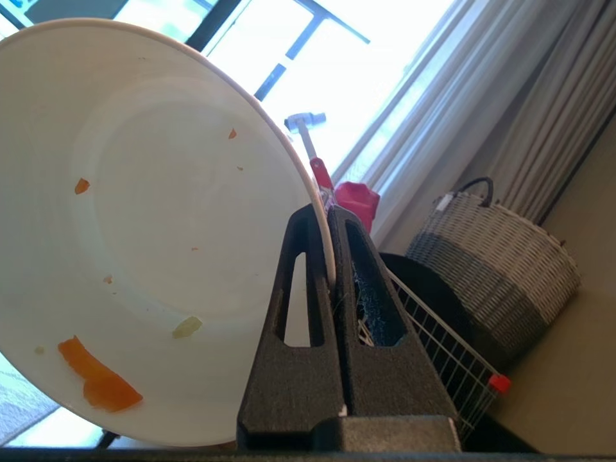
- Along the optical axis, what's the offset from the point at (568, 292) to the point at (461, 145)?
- 34 cm.
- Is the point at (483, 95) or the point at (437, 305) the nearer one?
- The point at (437, 305).
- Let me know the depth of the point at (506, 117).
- 135 cm.
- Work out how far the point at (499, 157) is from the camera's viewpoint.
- 132 cm.
